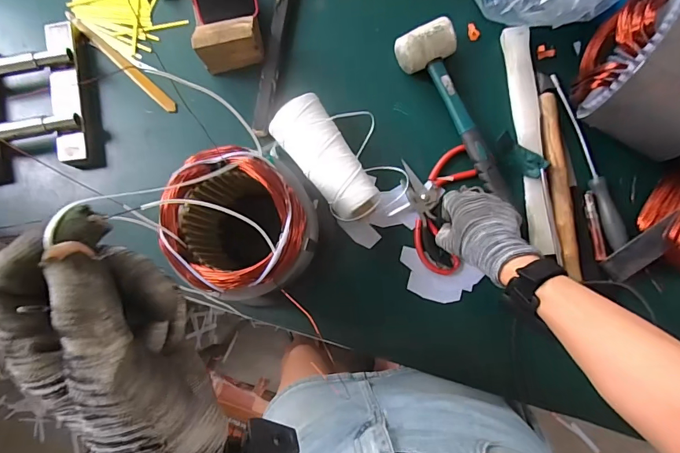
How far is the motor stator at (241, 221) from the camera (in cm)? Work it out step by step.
Edges: (158, 223), (318, 223)
True size ≈ 18.0 cm
Apparent size = 318 - 158 = 160 px
Focal length ≈ 420 px
Distance = focal length · true size / apparent size = 420 · 18.0 / 160 = 47.2 cm
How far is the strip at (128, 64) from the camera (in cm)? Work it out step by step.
Edges: (68, 12), (176, 112)
True size ≈ 20.9 cm
Apparent size = √((176 - 68)² + (112 - 12)²) = 147 px
Distance = focal length · true size / apparent size = 420 · 20.9 / 147 = 59.7 cm
